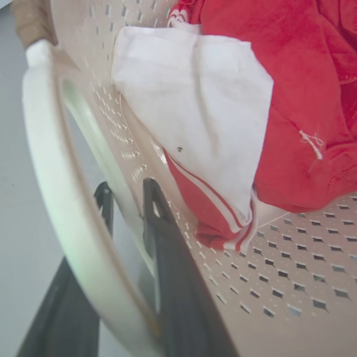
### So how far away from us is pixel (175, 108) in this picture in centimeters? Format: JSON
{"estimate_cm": 19.6}

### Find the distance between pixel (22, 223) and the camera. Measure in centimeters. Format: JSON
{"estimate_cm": 41.2}

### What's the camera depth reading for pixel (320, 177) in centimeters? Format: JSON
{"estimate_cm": 22.3}

